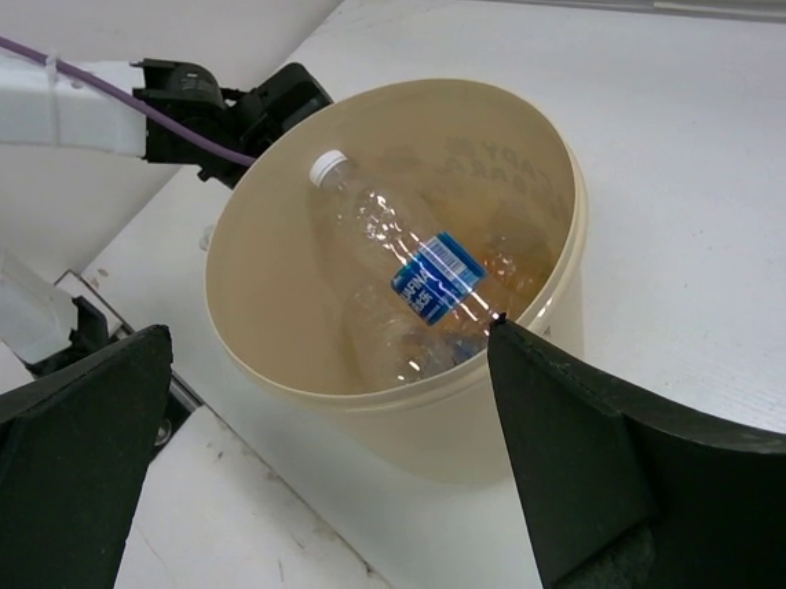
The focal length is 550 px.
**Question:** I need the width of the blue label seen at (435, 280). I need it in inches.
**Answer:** 2.0 inches.

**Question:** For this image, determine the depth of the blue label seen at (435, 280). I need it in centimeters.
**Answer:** 36.0 centimeters.

